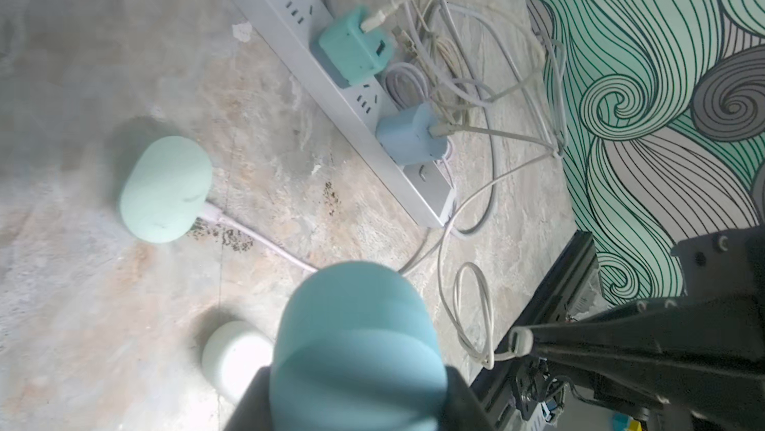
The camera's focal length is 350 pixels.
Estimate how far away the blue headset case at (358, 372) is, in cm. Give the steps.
Physical span: about 3.9 cm
Opposite edges: (270, 372), (446, 372)
Apparent span = 446 - 270 = 176 px
Depth = focal length * physical span / apparent span = 350 * 3.9 / 176 = 7.8 cm
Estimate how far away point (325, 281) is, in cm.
8.7
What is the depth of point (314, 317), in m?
0.077
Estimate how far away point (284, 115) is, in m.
0.278
